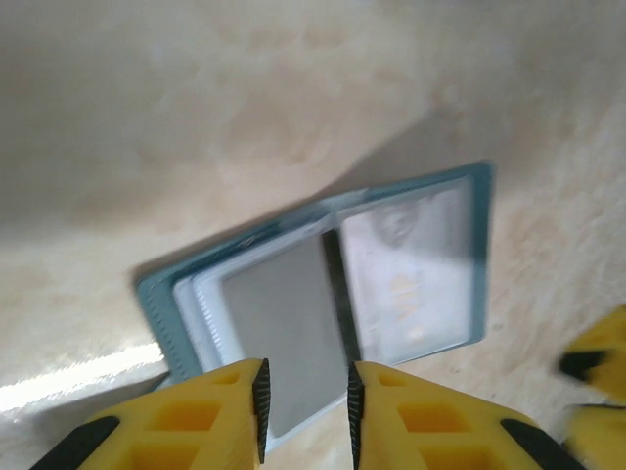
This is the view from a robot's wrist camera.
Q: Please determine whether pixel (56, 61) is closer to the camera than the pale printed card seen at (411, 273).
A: yes
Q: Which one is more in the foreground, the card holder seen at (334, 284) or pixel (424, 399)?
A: pixel (424, 399)
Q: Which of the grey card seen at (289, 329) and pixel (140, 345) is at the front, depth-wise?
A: pixel (140, 345)
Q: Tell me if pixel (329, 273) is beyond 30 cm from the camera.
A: no
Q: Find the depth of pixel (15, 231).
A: 10.8 cm
